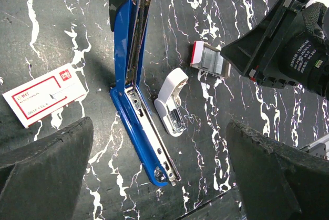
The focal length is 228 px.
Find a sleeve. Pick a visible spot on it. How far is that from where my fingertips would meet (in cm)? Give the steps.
Where the fingertips would meet: at (158, 122), depth: about 14.9 cm
Sleeve: at (316, 18), depth: about 21.7 cm
Forward = object depth - fingertip depth = 21.7 - 14.9 = 6.8 cm
Right of the fingertips: about 15.1 cm
Down from the fingertips: about -9.2 cm
Straight-line distance = sqrt(forward^2 + right^2 + down^2) = sqrt(6.8^2 + 15.1^2 + (-9.2)^2) = 18.9 cm
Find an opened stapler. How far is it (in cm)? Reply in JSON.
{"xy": [130, 73], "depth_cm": 23.8}
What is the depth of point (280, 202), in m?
0.081
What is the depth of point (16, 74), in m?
0.226
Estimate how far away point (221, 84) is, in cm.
38.1
